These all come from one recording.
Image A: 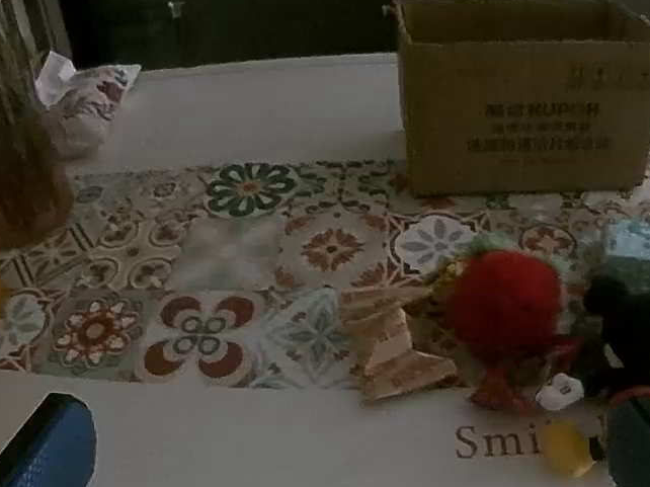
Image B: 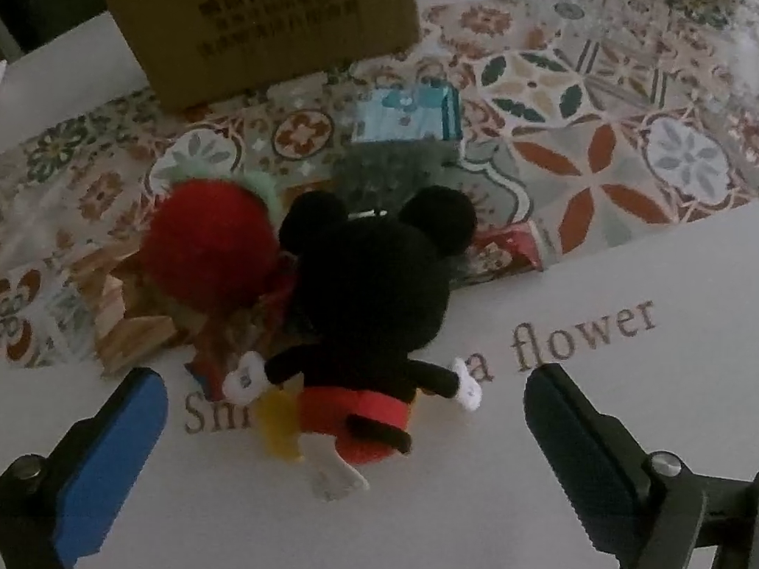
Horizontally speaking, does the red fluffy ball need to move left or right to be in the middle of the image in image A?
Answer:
Left.
